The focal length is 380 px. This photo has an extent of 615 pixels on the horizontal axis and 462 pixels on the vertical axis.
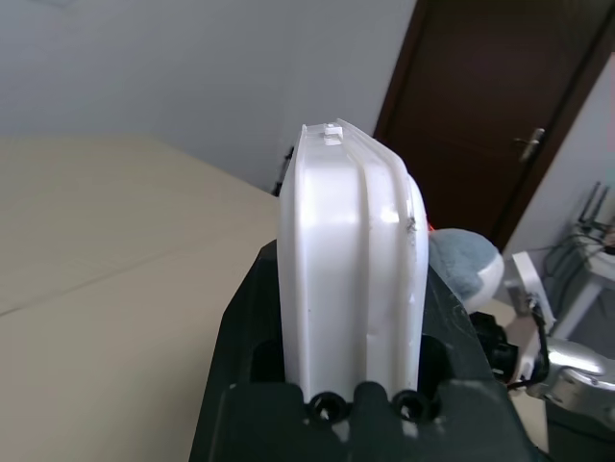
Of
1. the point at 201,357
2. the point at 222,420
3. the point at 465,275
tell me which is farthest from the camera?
the point at 201,357

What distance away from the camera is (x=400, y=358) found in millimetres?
70

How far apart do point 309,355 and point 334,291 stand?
13 millimetres

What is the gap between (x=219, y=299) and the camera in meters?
0.54

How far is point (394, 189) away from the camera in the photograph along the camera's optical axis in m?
0.07

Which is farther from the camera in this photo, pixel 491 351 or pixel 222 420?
pixel 491 351

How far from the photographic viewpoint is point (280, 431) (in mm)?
59

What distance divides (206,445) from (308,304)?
0.090 ft

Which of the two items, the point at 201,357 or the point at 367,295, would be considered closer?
the point at 367,295

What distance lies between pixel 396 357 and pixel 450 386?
1.0cm

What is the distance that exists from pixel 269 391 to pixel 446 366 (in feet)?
0.10

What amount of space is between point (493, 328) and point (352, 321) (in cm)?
33.6

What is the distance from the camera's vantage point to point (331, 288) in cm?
6.9

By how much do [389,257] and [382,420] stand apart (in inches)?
1.06

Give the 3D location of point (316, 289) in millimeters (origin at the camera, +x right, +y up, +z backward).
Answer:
(1, -10, -69)

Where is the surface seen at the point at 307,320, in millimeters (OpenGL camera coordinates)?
(0, -16, -70)

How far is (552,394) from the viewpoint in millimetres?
350

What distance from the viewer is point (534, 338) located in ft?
1.08

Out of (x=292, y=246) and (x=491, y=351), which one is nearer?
(x=292, y=246)

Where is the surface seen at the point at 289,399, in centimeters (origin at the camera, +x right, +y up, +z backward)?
(-0.3, -2.8, -6.4)

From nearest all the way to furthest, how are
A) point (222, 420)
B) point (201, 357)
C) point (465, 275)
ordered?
point (222, 420)
point (465, 275)
point (201, 357)

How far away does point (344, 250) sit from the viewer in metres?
0.07

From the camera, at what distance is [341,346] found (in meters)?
0.07
